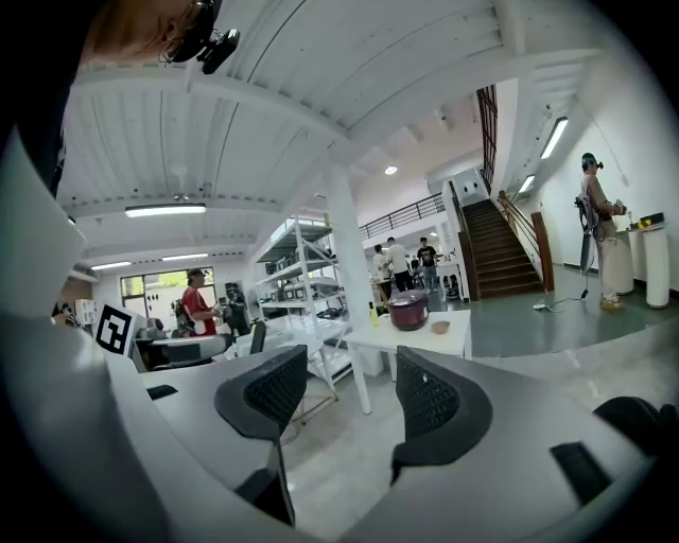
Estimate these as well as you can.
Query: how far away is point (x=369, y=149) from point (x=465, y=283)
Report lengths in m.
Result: Around 2.70 m.
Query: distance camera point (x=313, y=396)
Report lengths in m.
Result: Around 1.47 m.
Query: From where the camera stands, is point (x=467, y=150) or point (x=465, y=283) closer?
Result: Point (x=465, y=283), it seems.
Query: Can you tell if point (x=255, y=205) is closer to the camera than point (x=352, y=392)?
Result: no
